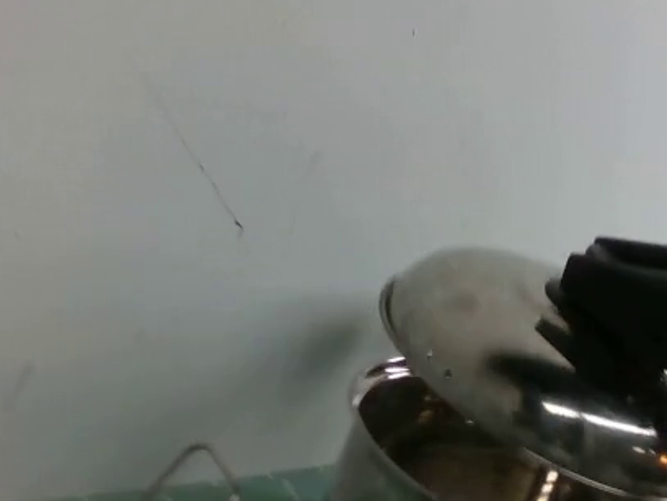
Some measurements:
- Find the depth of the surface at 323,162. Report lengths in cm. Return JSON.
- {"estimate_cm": 63}
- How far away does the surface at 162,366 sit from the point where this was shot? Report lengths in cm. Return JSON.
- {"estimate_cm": 63}
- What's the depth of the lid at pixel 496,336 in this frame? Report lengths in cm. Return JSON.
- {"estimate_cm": 52}
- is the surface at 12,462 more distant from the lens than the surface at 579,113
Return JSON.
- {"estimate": false}
